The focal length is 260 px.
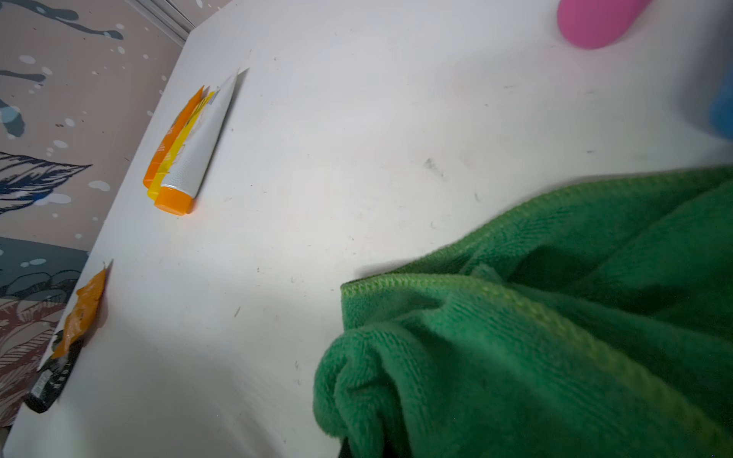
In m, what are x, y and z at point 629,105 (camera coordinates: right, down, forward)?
(0.102, -0.044, 0.100)

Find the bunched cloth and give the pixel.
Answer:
[556,336]

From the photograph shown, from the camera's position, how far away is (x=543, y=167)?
0.358 feet

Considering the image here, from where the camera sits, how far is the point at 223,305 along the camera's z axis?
19.5 centimetres

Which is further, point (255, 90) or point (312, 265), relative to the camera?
point (255, 90)

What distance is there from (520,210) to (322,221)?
0.367ft

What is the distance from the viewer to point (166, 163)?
0.28 meters

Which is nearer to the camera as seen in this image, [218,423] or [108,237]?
[218,423]

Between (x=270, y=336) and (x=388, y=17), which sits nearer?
(x=270, y=336)

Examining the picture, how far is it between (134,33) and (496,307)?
745 mm

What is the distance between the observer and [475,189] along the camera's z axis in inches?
4.77

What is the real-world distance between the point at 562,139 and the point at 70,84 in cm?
70.3

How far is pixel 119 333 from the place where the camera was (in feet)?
0.90

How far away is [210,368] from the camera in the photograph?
18.2cm

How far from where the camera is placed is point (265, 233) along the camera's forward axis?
0.19m

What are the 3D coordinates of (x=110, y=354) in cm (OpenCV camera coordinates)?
(-27.2, 12.6, 27.0)

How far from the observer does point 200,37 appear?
0.46m
